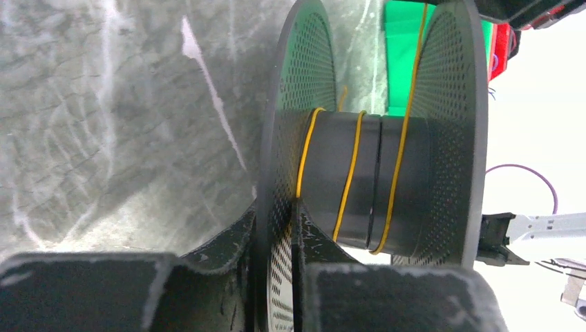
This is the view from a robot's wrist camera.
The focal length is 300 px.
Do you need to move left to be aligned with the black perforated plastic spool located at (450, 99)? -> No.
How far is the black perforated plastic spool located at (450, 99) in front of your fingers, counting only the gripper's forward direction? Tell me briefly. -> Around 0.6 in to go.
